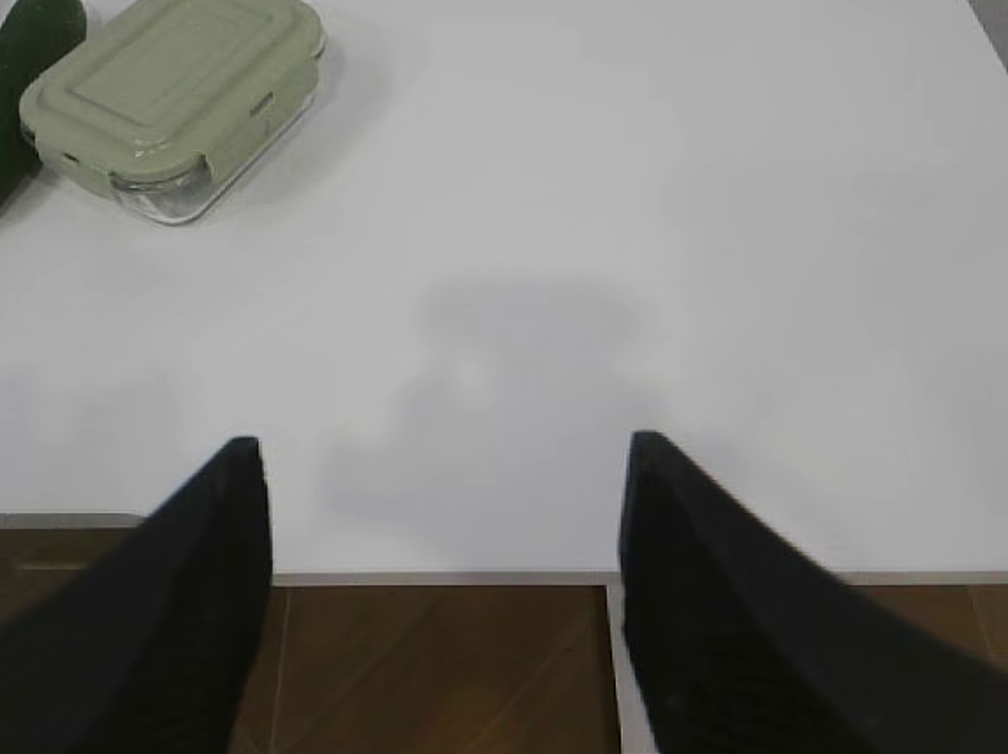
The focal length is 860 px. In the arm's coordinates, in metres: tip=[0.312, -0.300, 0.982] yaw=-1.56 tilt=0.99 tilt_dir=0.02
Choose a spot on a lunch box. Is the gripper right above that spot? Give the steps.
Lunch box: pixel (173, 85)
Spot straight below the gripper: (447, 716)
Offset right in the picture ≈ -0.124 m
Offset up in the picture ≈ 0.270 m
Picture right, in the arm's axes = (cos(yaw), sin(yaw)) = (cos(-1.56), sin(-1.56)) = (0.011, -1.000)
Picture up, in the arm's axes = (-sin(yaw), cos(yaw)) = (1.000, 0.011)
Move = offset right × picture right + offset up × picture up = -0.124 × (0.011, -1.000) + 0.270 × (1.000, 0.011) = (0.269, 0.127) m
New position = tip + move = (0.312, -0.300) + (0.269, 0.127) = (0.581, -0.173) m
Length of the move = √(0.269² + 0.127²) = 0.297 m
Lined up (within 0.02 m)? 0.297 ≥ 0.02, so no
